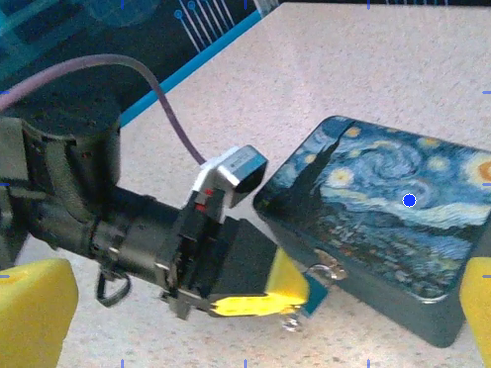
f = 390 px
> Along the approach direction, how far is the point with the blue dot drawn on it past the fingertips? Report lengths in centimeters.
~16.5 centimeters
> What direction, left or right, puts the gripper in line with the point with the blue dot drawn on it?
right
